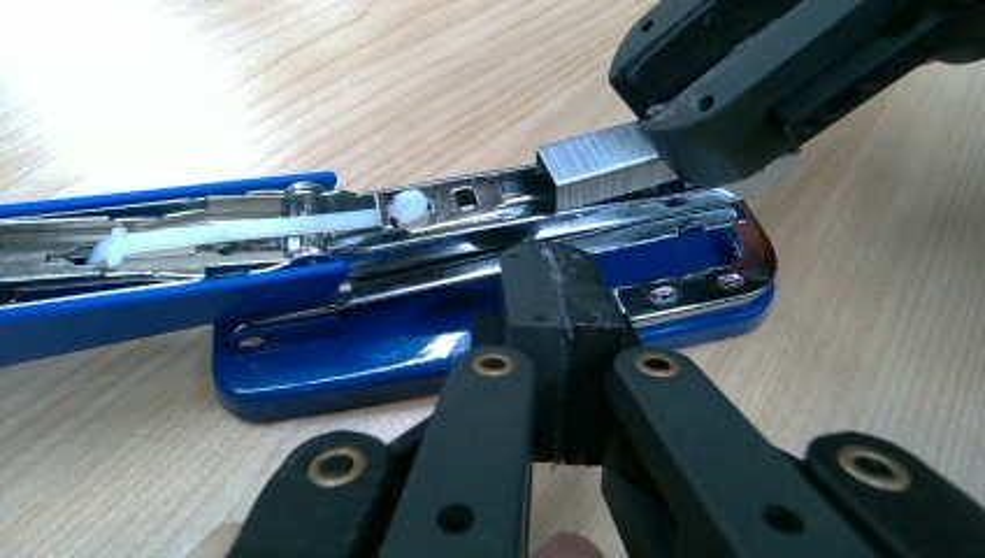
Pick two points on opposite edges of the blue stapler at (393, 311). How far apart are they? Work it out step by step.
Real span: about 4.3 cm
Edge pixels: (378, 192), (405, 395)
Span in the image = sqrt((405 - 378)^2 + (395 - 192)^2) = 205 px
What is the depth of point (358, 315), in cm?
10.8
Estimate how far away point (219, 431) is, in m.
0.104
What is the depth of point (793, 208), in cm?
15.6
